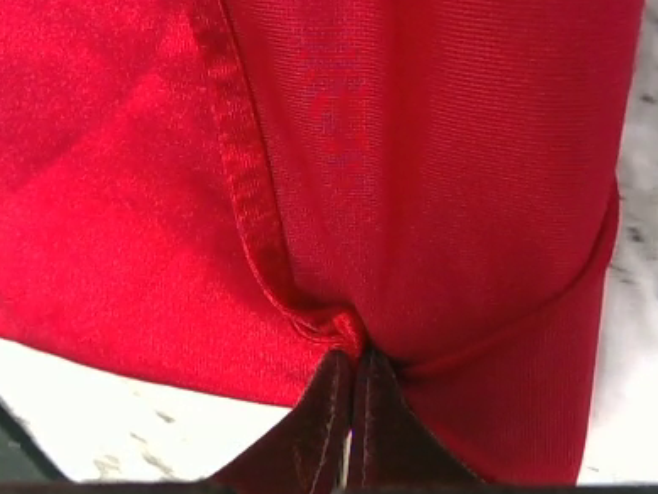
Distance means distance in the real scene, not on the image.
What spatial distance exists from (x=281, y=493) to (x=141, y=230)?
3.94 inches

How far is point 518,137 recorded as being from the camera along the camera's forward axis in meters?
0.099

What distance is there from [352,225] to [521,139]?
0.038 m

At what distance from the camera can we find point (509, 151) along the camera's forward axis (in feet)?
0.330

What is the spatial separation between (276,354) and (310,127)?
60 millimetres

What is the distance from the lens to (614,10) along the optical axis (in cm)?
8.7

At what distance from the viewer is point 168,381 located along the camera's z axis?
185 millimetres

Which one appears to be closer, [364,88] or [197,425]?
[364,88]

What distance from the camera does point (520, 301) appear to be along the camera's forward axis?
0.112m

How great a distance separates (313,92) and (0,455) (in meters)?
0.252

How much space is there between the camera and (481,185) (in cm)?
10.6

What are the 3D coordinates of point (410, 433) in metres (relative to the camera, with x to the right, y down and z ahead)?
(0.012, 0.027, 0.094)

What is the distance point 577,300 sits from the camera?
10.9 cm

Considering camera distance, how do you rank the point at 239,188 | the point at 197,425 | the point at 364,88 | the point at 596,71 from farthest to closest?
1. the point at 197,425
2. the point at 239,188
3. the point at 364,88
4. the point at 596,71

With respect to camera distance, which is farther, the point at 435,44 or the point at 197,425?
the point at 197,425

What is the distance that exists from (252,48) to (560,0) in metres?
0.056

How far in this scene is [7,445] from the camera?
0.285 meters

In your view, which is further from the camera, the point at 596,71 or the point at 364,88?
the point at 364,88

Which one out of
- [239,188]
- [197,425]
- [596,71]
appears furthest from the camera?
[197,425]

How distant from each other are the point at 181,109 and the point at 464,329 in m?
0.071

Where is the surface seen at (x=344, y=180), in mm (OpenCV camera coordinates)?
(3, -12, 122)

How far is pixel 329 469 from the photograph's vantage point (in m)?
0.083

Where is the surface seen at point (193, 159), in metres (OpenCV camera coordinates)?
(-0.028, -0.018, 0.143)
